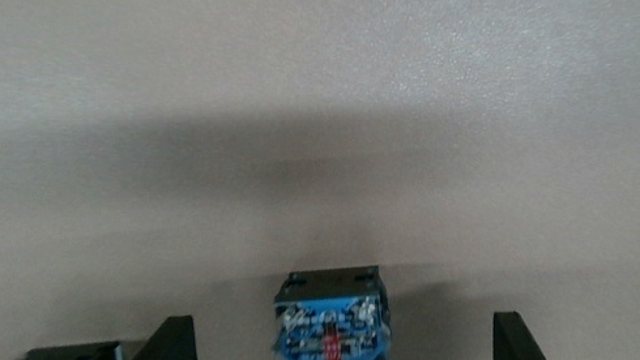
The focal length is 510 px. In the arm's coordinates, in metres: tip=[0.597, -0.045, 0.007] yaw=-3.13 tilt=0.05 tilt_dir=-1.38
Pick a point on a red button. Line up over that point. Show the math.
Red button: at (332, 338)
Spot straight below the gripper: (344, 322)
Gap right in the picture ≈ -0.003 m
Gap up in the picture ≈ 0.002 m
Picture right, in the arm's axes = (cos(yaw), sin(yaw)) = (cos(-3.13), sin(-3.13)) = (-1.000, -0.012)
Picture up, in the arm's axes = (-sin(yaw), cos(yaw)) = (0.012, -1.000)
Move = gap right * picture right + gap up * picture up = -0.003 * (-1.000, -0.012) + 0.002 * (0.012, -1.000) = (0.003, -0.002) m
New position = tip + move = (0.597, -0.045) + (0.003, -0.002) = (0.600, -0.047) m
Distance to move = sqrt(0.003^2 + (-0.002)^2) = 0.004 m
Lined up already (within 0.02 m)? 0.004 < 0.02, so yes
